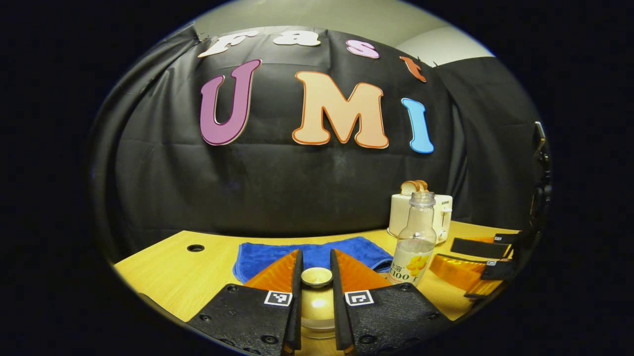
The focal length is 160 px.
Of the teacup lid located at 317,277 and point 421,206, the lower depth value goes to the teacup lid located at 317,277.
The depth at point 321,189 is 48.2 centimetres.
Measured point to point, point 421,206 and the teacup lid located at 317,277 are 15.7 centimetres apart.
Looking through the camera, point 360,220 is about 52.2 centimetres away.
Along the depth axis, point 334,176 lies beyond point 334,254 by 34.9 centimetres.
